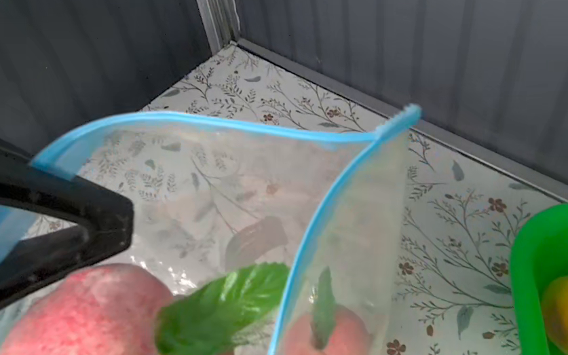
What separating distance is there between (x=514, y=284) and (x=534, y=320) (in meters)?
0.03

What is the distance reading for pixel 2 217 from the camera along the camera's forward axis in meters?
0.13

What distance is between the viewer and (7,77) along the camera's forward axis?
60.8 cm

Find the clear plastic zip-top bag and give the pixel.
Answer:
(233, 199)

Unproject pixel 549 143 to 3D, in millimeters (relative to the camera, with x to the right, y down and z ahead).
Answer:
(288, -34, 509)

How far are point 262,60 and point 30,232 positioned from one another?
0.64 meters

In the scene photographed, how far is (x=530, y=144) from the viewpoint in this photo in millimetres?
528

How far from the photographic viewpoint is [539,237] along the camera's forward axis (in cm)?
36.9

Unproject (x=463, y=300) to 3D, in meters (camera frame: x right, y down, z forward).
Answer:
(0.172, 0.111, 0.447)

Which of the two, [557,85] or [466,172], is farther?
[466,172]

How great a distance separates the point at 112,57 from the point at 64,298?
64.3 centimetres

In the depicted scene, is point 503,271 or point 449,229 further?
point 449,229

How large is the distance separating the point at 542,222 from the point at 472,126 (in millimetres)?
217

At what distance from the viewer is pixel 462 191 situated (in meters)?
0.53

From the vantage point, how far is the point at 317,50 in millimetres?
701

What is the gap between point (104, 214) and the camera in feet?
0.46

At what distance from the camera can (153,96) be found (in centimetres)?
79.7

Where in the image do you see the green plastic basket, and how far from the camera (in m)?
(525, 315), 0.334 m

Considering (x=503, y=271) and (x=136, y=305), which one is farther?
(x=503, y=271)

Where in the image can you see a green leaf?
(217, 315)
